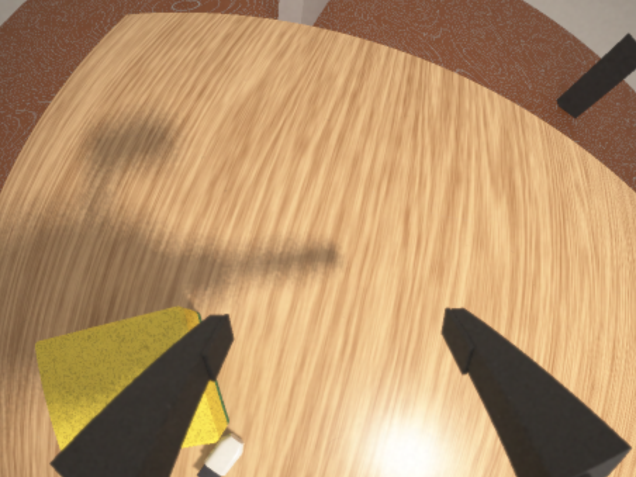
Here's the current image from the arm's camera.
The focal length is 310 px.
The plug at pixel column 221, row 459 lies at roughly 0.135 m from the camera.
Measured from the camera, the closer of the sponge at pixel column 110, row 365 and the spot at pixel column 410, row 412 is the sponge at pixel column 110, row 365.
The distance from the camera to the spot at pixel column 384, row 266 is 0.191 m.
